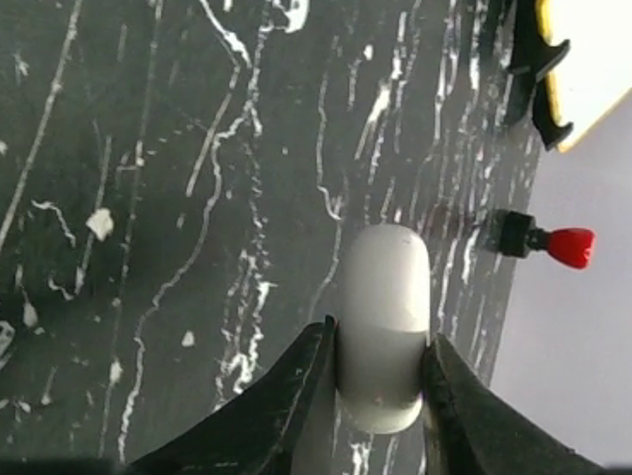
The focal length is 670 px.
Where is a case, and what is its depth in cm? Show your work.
Location: (382, 312)
Edge pixels: (383, 223), (383, 432)
Size in pixels = 432 - 223 = 209 px
Actual size ≈ 4.4 cm
Distance from the camera = focal length · actual size / size in pixels = 670 · 4.4 / 209 = 14.1 cm
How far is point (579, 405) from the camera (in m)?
0.73
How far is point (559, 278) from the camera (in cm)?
72.5
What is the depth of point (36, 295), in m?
0.13
